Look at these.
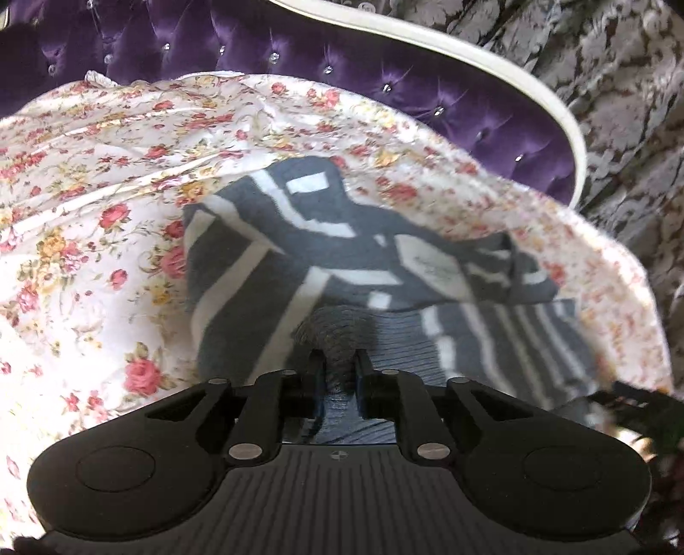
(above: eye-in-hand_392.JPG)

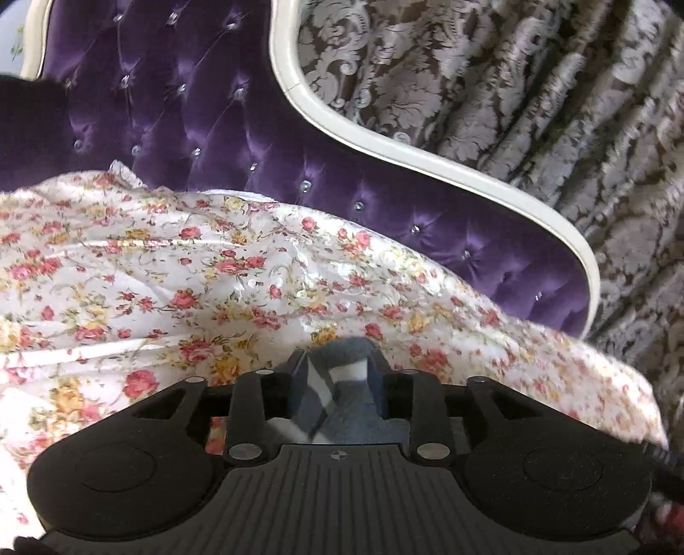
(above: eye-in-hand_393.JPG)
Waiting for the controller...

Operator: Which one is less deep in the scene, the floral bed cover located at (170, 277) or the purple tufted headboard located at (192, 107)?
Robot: the floral bed cover
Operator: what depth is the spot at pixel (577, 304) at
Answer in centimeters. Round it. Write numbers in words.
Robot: fifty-one centimetres
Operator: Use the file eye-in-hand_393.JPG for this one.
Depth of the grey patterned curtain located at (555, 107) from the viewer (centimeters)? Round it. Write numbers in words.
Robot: thirty-seven centimetres
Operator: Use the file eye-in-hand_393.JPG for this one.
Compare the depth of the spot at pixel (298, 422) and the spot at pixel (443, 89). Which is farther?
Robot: the spot at pixel (443, 89)
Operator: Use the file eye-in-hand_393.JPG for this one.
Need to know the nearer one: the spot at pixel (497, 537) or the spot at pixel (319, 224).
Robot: the spot at pixel (497, 537)
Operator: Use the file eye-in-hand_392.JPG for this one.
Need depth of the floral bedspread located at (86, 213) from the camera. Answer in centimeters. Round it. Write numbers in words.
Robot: seventeen centimetres
